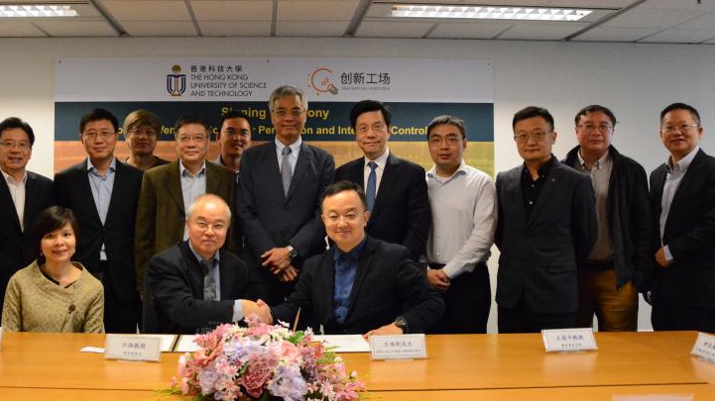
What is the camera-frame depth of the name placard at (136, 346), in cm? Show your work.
Edges: (105, 346), (160, 348)
True size across the line of sight ≈ 19.4 cm
Size in the image = √((160 - 105)² + (348 - 346)²) = 55 px
Focal length ≈ 600 px
Depth = focal length · true size / size in the image = 600 · 19.4 / 55 = 211.6 cm
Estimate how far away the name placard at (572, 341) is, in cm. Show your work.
Edges: (542, 341), (595, 339)
True size across the line of sight ≈ 19.6 cm
Size in the image = √((595 - 542)² + (341 - 339)²) = 53 px
Depth = focal length · true size / size in the image = 600 · 19.6 / 53 = 221.9 cm
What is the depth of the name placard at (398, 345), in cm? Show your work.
Edges: (369, 348), (426, 346)
True size across the line of sight ≈ 20.0 cm
Size in the image = √((426 - 369)² + (348 - 346)²) = 57 px
Depth = focal length · true size / size in the image = 600 · 20.0 / 57 = 210.5 cm
